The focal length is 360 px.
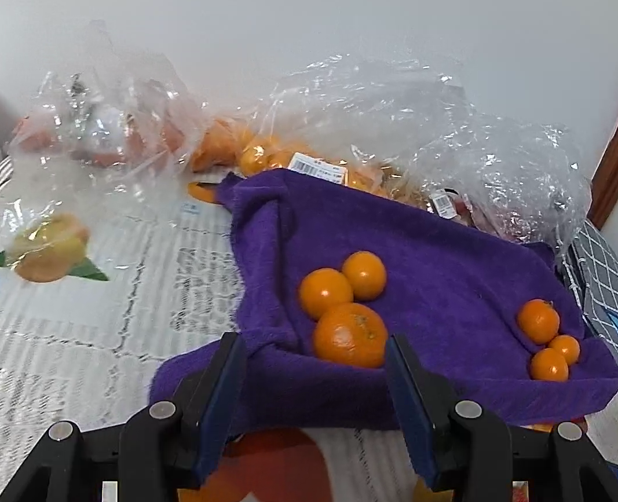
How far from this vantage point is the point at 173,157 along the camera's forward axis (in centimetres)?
28.1

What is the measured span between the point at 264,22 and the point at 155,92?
0.612 feet

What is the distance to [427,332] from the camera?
24.4cm

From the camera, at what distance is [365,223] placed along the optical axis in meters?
0.331

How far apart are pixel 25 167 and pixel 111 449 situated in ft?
0.652

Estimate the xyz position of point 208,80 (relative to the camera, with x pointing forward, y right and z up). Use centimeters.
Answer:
(38.4, -12.3, 20.6)

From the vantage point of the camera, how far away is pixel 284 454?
5.72 inches

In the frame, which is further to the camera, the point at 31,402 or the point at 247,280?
the point at 247,280

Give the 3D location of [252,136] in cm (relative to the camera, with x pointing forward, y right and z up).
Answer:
(35.9, -6.0, 12.0)

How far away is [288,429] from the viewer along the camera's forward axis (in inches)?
6.20

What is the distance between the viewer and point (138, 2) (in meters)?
0.311

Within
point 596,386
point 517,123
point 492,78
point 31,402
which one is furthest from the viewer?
point 492,78

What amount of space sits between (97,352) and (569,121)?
0.748 meters

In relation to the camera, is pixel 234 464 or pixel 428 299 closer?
pixel 234 464

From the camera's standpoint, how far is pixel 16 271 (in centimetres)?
16.4

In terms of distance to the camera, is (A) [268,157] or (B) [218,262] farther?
(A) [268,157]

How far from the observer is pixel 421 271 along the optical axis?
12.30 inches

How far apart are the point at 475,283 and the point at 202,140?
0.298 meters

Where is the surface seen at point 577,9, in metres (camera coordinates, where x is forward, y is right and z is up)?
(0.371, 0.460, 0.418)

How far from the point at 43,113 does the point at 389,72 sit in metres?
0.339

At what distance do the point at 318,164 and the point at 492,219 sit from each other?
9.20 inches

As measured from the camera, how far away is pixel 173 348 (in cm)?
17.3

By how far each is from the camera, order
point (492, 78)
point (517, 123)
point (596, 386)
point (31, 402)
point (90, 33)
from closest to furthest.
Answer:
point (31, 402)
point (90, 33)
point (596, 386)
point (517, 123)
point (492, 78)
